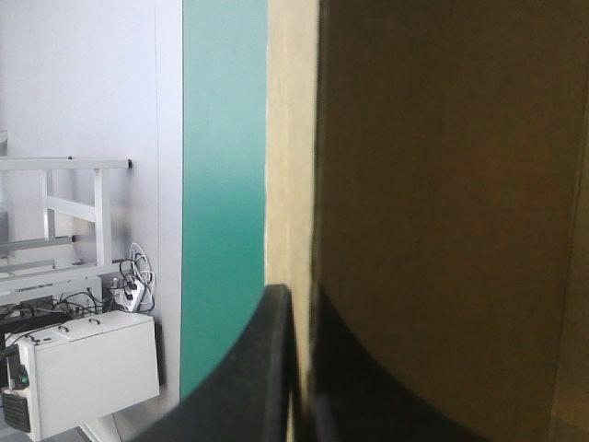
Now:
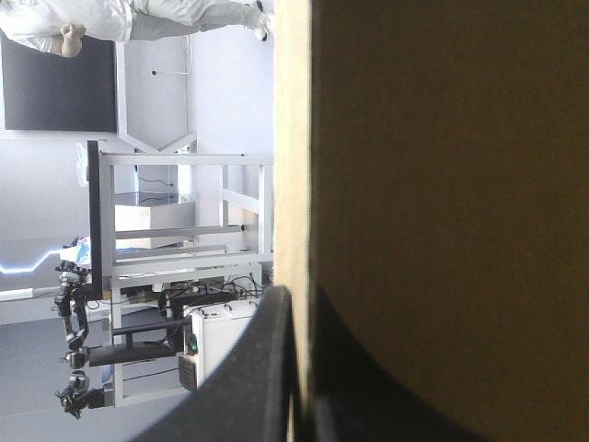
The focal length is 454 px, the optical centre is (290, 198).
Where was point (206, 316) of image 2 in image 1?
[37, 342]
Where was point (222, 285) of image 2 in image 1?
[52, 306]
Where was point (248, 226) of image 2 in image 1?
[80, 236]
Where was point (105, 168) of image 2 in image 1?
out of view
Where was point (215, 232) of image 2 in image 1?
[38, 246]
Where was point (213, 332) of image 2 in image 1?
[47, 360]
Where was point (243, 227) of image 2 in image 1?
[74, 238]
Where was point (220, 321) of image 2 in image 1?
[56, 346]
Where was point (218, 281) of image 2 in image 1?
[46, 301]
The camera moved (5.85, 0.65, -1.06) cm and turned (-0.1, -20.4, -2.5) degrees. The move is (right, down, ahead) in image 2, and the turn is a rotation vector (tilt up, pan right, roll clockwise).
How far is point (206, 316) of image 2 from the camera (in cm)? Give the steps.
Match in image 1: (37, 342)
Lens distortion: small
Without the rotation = (37, 342) rotated by (0.1, 20.4, 2.5) degrees = (215, 318)
Parallax in x = 215 − 206 = 9 px, too small to triangulate
Depth ≈ 218.7 cm
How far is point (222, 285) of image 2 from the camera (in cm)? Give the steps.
Match in image 1: (52, 306)
Lens distortion: small
Without the rotation = (52, 306) rotated by (0.1, 20.4, 2.5) degrees = (228, 287)
Parallax in x = 228 − 222 = 6 px, too small to triangulate
Depth ≈ 269.6 cm
